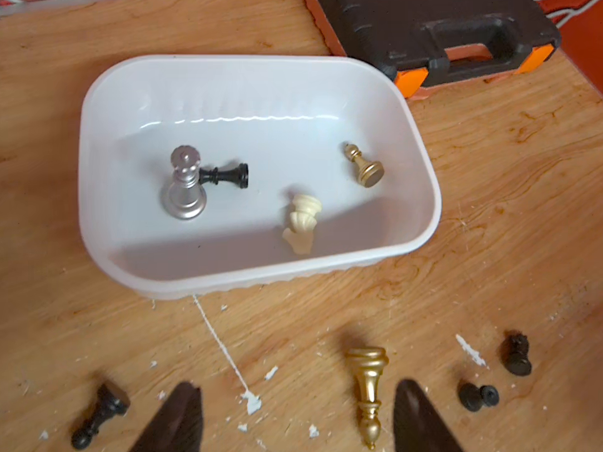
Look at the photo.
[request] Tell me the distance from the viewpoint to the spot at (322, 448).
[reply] 29.2 centimeters
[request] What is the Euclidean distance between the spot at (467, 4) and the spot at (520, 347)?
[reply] 32.4 centimeters
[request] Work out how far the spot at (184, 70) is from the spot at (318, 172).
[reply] 13.7 centimeters
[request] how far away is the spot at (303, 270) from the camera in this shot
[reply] 26.4 centimeters
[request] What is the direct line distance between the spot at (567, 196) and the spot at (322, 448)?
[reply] 34.2 centimeters
